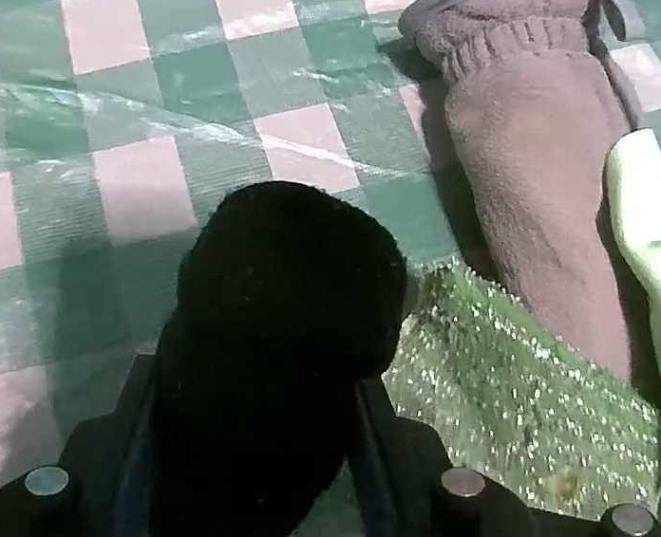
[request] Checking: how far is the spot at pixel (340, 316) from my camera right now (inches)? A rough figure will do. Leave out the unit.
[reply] 3
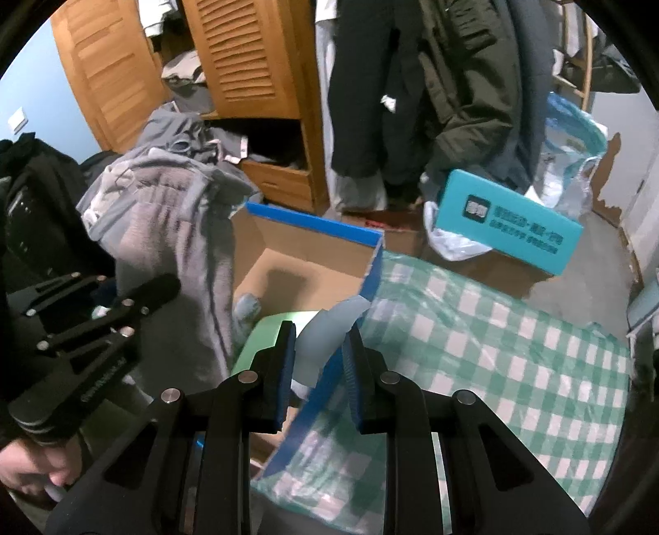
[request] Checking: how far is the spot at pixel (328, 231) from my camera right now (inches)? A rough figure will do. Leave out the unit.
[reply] 13
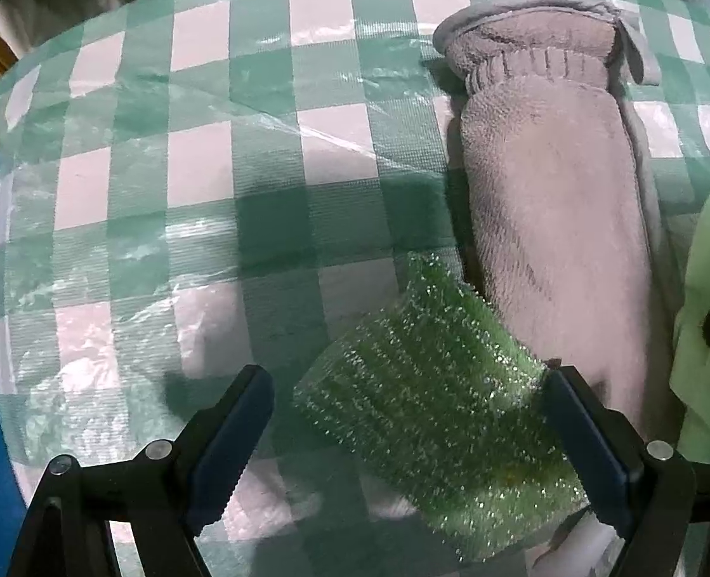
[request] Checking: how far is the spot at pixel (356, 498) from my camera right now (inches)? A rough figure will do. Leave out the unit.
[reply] 5
